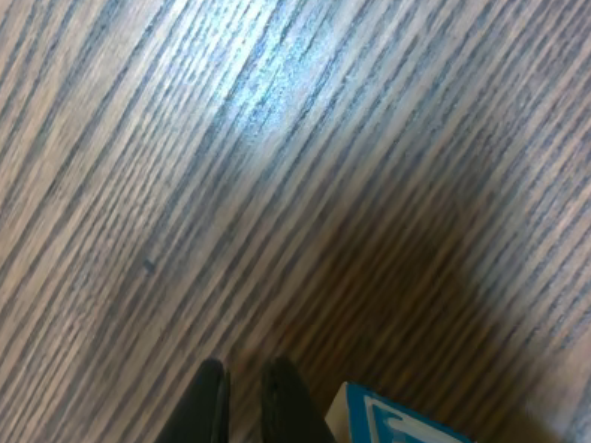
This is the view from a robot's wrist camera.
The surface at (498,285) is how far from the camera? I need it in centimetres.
Looks like 10.6 cm.

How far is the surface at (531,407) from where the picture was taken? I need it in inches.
It's roughly 4.3 in from the lens.

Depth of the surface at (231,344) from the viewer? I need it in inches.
The surface at (231,344) sits about 4.3 in away.

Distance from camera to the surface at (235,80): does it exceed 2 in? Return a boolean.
True

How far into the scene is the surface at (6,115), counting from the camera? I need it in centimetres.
It's 10.6 cm away.

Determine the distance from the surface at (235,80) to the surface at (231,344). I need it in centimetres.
About 5.9 cm, straight-line.

